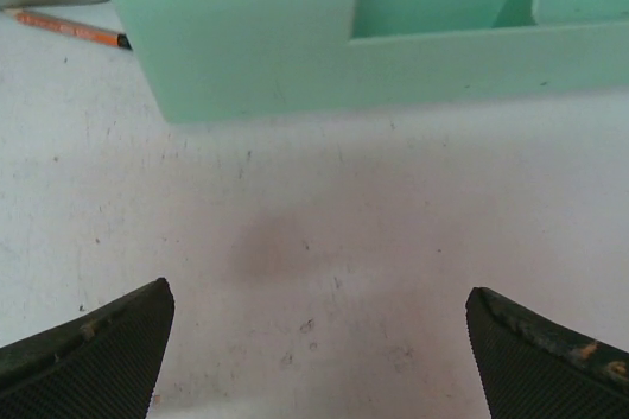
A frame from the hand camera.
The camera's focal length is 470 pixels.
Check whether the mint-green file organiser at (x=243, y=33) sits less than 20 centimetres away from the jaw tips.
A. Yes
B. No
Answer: A
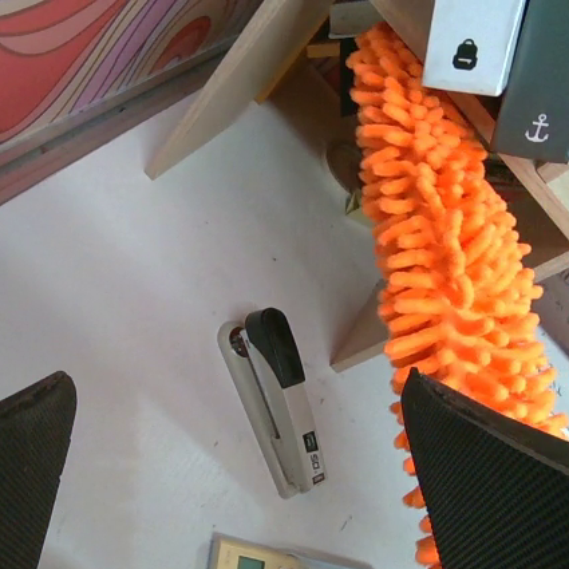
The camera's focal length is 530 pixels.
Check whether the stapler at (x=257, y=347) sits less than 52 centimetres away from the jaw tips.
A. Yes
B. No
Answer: A
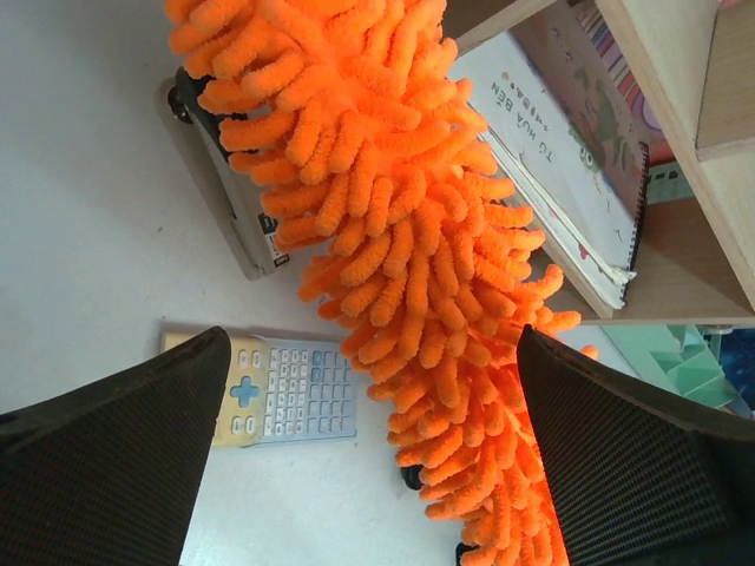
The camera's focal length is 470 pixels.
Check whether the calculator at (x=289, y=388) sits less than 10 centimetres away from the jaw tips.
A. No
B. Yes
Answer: A
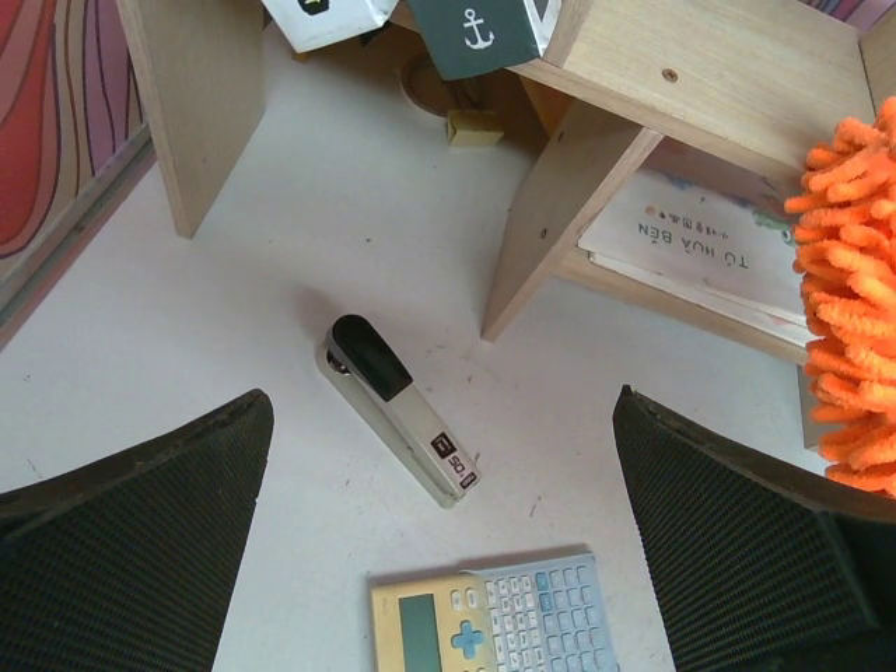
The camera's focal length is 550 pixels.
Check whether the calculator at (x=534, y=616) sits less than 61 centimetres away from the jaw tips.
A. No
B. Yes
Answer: B
